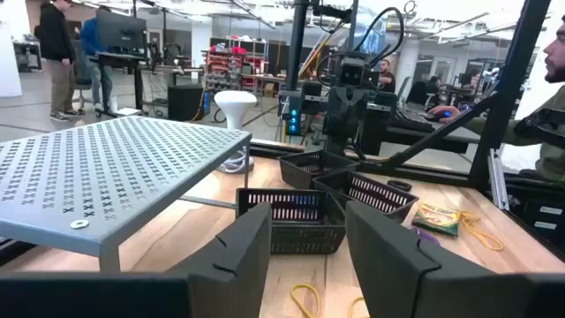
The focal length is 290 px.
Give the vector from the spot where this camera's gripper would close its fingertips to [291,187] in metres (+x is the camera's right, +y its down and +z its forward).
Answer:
(0.005, 0.036, 0.510)

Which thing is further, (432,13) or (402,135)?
(432,13)

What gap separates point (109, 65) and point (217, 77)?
1.283m

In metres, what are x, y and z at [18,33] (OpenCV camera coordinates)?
(-3.643, -1.763, 3.878)

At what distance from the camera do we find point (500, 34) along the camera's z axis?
11.030 feet

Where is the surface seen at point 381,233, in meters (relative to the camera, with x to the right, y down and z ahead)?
(0.027, 0.020, 0.078)

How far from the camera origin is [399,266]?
0.068m

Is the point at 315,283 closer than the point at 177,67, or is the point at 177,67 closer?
the point at 315,283

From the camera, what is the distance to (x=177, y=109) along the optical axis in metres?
3.741

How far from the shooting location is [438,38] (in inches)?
139.20

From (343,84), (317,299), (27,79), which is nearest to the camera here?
(317,299)

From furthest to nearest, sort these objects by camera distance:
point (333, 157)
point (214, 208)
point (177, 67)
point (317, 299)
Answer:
point (177, 67) > point (333, 157) > point (214, 208) > point (317, 299)

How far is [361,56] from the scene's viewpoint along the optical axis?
0.571m

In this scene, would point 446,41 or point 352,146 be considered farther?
point 446,41

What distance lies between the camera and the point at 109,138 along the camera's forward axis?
1.199ft

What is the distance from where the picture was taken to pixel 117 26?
3.356 m

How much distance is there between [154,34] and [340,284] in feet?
14.515

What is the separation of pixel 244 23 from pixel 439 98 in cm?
267.5

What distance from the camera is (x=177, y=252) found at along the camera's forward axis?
14.75 inches

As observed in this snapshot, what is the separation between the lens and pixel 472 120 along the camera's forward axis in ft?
2.541

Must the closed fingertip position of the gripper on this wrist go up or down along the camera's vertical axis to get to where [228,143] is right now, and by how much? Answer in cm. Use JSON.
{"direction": "up", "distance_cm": 4.5}

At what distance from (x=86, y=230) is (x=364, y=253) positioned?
6.92 inches

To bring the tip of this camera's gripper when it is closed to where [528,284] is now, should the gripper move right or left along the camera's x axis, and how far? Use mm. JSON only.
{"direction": "right", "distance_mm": 22}

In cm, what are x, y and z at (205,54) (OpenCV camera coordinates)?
(-107.0, -145.1, 383.2)

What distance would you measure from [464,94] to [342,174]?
3.606 metres

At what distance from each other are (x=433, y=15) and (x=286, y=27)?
181.7cm

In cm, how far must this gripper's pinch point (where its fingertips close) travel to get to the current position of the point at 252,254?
4.4
